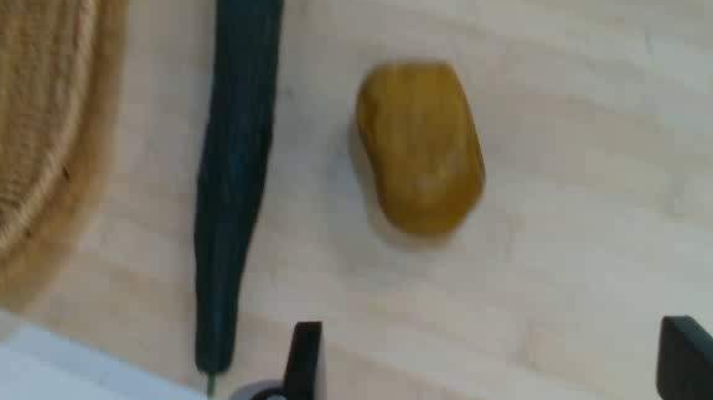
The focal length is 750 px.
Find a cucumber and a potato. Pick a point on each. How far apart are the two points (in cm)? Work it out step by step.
Cucumber: pixel (238, 126), depth ≈ 38.3 cm
Potato: pixel (420, 145), depth ≈ 35.5 cm
Gap across the image ≈ 9.1 cm
Depth gap = 38.3 - 35.5 = 2.8 cm
Straight-line distance = √(gap across the image² + depth gap²) = √(9.1² + 2.8²) = 9.5 cm
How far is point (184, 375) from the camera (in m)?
0.396
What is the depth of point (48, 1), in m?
0.453
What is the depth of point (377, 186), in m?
0.368
